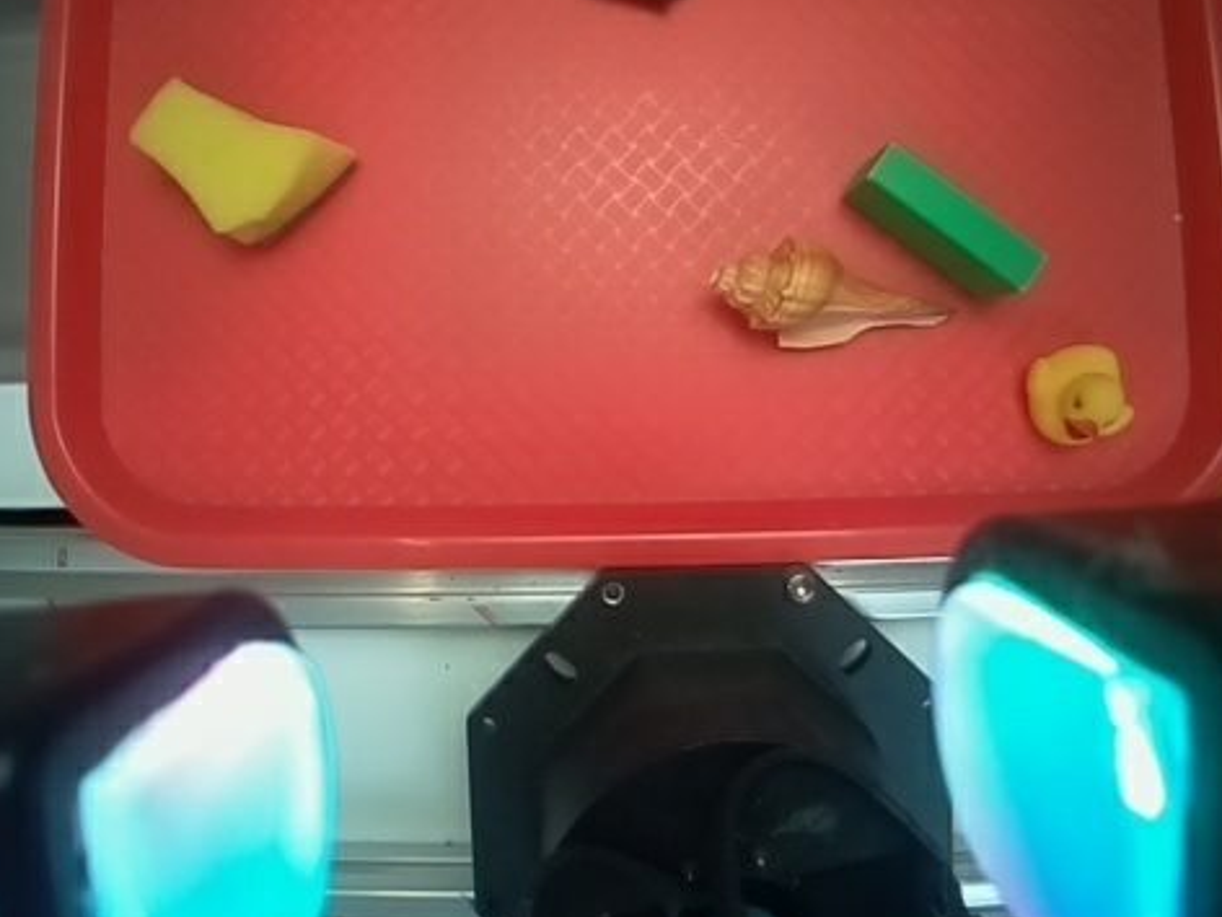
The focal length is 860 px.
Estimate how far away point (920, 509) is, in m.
0.284
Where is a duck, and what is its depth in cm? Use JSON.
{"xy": [1080, 395], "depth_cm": 26.8}
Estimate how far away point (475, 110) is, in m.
0.291
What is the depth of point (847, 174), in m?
0.293
